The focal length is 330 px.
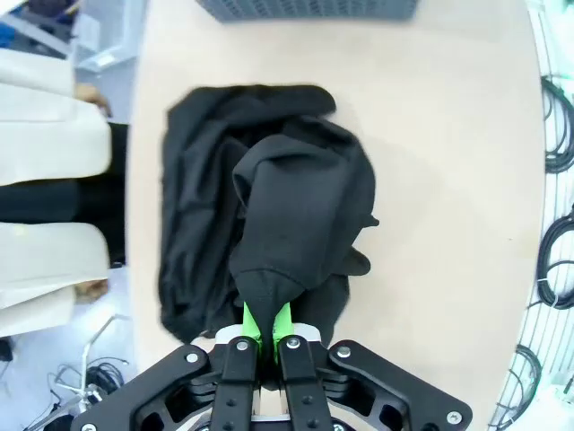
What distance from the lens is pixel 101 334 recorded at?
1557mm

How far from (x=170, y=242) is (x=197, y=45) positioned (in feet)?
0.928

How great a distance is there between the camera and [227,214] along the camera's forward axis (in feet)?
1.098

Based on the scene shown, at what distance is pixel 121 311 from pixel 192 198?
4.964ft

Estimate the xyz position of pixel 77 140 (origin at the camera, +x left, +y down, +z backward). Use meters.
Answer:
(0.371, -0.137, -0.481)

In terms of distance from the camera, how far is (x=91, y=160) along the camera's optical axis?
51.2 cm

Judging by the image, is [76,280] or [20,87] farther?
[76,280]

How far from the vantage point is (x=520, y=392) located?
0.486 meters

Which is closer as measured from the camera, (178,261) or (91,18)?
(178,261)

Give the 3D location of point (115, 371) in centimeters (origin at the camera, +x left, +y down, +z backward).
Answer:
(100.4, 89.4, -156.7)

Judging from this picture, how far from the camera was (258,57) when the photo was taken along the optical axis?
39.4 cm

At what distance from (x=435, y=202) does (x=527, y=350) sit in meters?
0.427

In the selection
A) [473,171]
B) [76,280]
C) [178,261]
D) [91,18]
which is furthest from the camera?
[91,18]

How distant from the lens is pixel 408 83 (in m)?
0.365

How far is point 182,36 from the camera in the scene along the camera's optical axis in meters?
0.410

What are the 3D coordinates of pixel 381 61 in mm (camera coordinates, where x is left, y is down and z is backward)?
(-120, -198, -368)

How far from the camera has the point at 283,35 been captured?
0.385 meters

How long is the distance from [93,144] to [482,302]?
2.231 ft

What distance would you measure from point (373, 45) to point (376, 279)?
0.987 ft

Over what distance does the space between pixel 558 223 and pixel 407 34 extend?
0.442 metres

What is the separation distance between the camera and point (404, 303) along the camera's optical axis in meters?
0.393

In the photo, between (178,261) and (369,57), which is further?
(369,57)

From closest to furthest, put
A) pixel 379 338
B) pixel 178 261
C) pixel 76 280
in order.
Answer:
1. pixel 178 261
2. pixel 379 338
3. pixel 76 280
